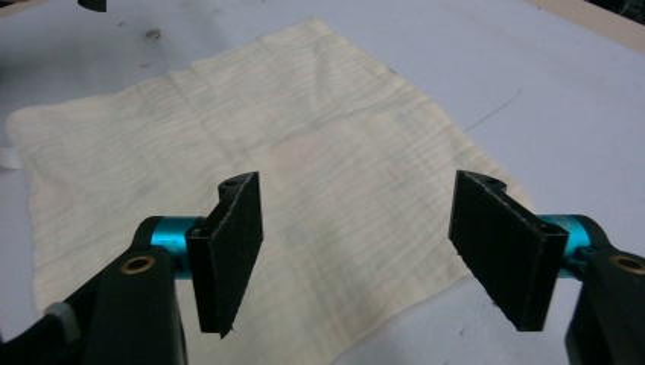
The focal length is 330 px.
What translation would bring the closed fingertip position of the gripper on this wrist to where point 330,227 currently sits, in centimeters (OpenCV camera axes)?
(-0.3, 2.2, 9.5)

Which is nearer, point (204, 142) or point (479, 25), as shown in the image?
point (204, 142)

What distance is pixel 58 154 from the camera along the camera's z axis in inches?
10.41

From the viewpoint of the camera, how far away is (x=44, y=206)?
235 millimetres

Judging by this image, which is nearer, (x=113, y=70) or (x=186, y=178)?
(x=186, y=178)

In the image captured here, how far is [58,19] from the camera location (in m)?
0.391

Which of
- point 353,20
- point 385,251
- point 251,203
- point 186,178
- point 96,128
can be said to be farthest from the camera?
point 353,20

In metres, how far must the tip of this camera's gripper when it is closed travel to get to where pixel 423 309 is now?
0.099

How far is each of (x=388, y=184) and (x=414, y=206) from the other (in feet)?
0.074

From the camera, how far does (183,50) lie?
1.086 ft

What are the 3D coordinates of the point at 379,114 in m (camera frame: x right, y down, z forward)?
(0.045, -0.053, 0.259)

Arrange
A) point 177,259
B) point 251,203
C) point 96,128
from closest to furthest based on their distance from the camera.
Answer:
point 177,259 < point 251,203 < point 96,128

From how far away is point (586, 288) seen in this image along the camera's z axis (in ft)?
0.202

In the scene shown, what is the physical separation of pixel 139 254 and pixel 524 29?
0.365 meters

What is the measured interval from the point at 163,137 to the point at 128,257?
0.729 feet

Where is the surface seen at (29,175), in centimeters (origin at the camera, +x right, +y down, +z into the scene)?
(-22.6, -0.5, 25.4)

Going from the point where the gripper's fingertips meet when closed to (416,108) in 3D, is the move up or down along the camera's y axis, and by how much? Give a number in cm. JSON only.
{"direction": "up", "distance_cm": 6.4}

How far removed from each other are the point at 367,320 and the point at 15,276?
0.220 m

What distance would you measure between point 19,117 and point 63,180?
0.307 feet

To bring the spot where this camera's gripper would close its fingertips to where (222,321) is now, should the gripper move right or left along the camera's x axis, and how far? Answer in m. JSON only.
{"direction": "left", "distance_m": 0.031}

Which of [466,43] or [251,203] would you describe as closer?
[251,203]

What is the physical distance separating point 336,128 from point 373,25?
145 mm

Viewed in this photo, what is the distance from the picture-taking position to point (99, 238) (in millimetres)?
217

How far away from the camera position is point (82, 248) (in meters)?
0.213

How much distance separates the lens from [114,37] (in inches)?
14.11

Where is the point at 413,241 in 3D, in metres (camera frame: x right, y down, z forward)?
(0.054, 0.035, 0.198)

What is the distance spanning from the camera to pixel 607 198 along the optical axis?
0.204 metres
